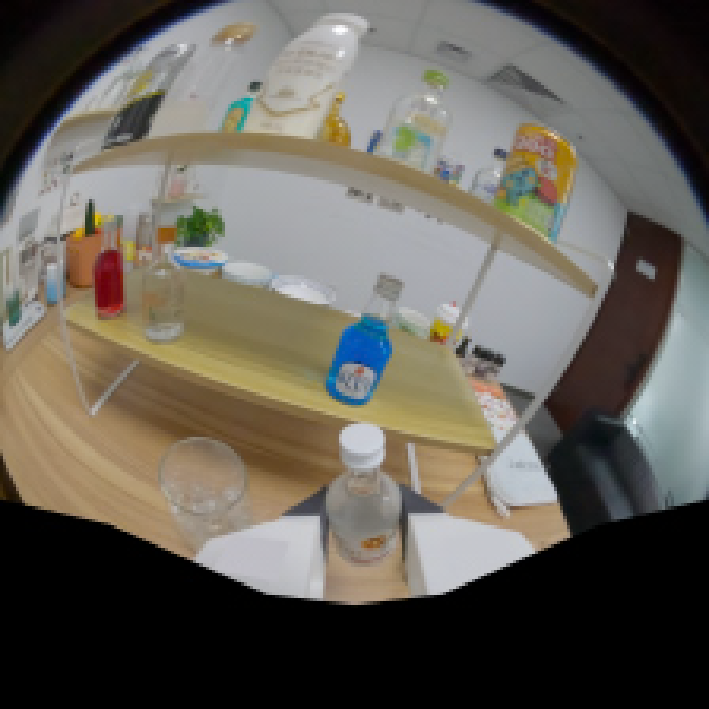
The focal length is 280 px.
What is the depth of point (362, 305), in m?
2.091
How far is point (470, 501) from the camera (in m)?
0.350
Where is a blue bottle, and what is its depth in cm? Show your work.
Position in the image: (362, 356)
Opposite edges: (341, 401), (395, 279)
Span in pixels = √((395 - 341)² + (401 - 279)²) = 133 px
Physical span ≈ 9.7 cm
Depth = focal length · physical span / span in pixels = 280 · 9.7 / 133 = 20.4 cm
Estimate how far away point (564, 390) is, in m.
2.234
